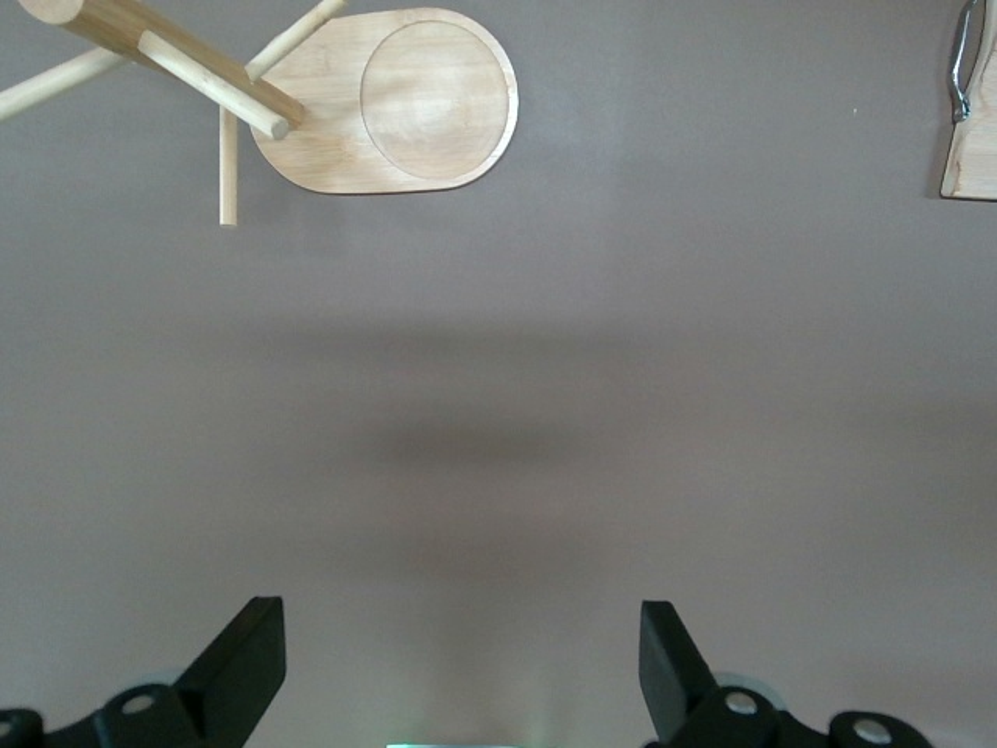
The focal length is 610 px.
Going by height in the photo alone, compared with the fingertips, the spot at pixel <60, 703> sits lower.
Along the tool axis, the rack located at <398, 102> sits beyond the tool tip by 344 millimeters.
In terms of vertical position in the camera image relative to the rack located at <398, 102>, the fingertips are further down.
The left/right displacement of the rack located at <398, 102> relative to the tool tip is 75 millimeters to the left.
